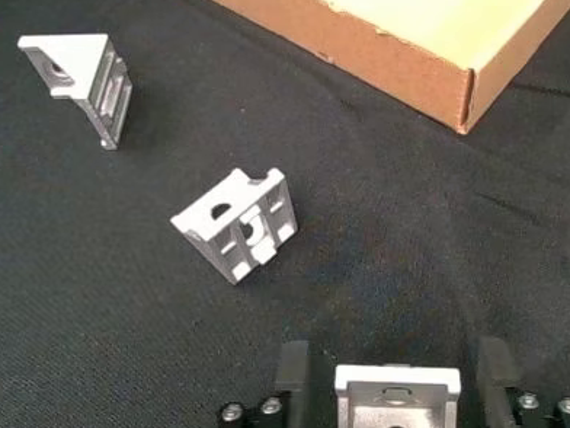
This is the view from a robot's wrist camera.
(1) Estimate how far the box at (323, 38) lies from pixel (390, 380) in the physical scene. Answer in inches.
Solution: 7
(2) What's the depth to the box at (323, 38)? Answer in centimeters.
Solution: 27
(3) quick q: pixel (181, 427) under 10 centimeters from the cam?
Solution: No
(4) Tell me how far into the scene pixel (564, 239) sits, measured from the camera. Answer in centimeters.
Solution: 22
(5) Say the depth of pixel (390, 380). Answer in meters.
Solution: 0.15
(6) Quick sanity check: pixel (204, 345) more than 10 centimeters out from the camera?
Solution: Yes
